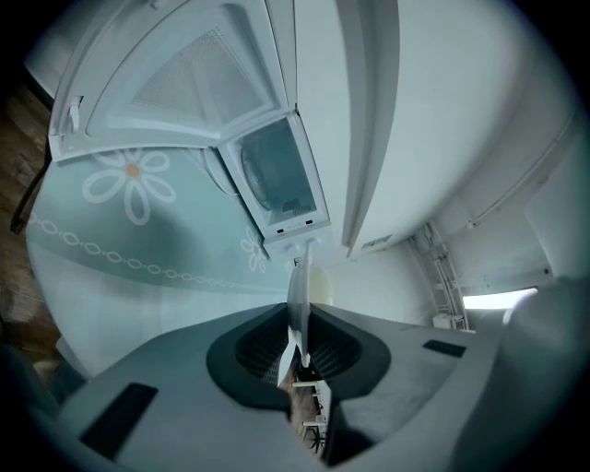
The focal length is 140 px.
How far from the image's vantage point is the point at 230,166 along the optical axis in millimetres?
369

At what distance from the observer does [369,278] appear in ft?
9.283

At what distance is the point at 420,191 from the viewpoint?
3.795 ft

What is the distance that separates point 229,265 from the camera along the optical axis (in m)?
0.311

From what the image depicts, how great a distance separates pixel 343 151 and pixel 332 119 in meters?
0.253

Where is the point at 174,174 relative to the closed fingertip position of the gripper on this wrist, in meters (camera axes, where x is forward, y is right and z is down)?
(0.098, -0.238, -0.172)

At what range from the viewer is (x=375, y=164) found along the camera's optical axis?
849 millimetres

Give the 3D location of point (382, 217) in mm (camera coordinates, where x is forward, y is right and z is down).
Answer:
(1504, 1058, -225)

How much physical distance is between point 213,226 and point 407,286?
3.737 meters

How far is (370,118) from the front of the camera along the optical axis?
0.620m

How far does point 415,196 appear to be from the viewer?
4.068 feet

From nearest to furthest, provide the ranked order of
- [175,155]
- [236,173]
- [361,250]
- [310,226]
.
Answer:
[175,155] → [236,173] → [310,226] → [361,250]

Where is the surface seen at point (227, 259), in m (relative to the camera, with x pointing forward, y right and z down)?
(0.312, -0.158, 0.057)

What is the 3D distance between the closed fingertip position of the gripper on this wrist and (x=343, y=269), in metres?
3.234

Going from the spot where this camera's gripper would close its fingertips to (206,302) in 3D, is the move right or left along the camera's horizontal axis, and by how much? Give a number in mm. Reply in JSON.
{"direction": "left", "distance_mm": 166}

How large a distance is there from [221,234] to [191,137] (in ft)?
0.741

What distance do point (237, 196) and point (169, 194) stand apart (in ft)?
0.821

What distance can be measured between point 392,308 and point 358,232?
6.862ft

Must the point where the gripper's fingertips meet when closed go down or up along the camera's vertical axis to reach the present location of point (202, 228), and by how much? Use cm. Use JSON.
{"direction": "up", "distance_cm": 6.9}

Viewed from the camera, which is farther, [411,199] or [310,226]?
[411,199]

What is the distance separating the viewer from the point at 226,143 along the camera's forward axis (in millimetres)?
329

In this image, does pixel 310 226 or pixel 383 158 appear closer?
pixel 310 226

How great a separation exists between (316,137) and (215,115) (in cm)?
67.7

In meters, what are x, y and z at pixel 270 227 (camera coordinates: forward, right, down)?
(0.487, -0.082, -0.030)

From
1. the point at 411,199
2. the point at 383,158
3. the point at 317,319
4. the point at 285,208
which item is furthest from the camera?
the point at 411,199

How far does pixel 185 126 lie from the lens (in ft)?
0.570

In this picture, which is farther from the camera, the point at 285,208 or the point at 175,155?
the point at 285,208
